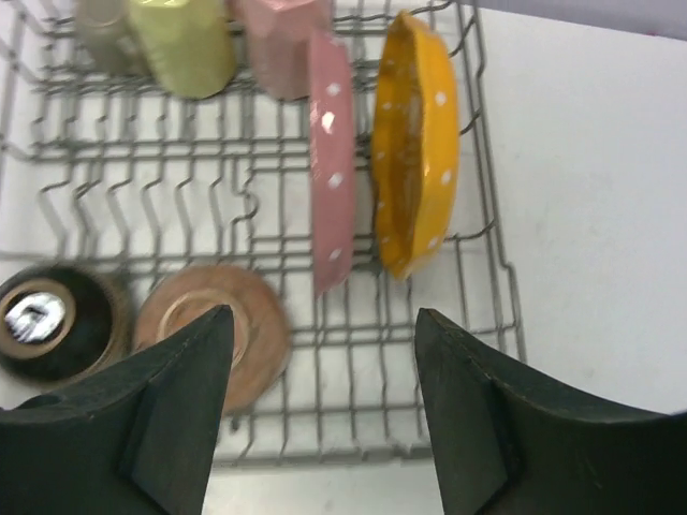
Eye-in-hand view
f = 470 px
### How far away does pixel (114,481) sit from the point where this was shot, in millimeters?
66

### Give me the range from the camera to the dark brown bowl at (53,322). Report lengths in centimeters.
33.5

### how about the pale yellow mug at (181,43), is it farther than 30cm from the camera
Yes

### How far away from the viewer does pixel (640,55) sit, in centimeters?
51.8

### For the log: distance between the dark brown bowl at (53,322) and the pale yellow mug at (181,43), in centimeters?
24.6

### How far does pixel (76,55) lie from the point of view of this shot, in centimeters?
47.1

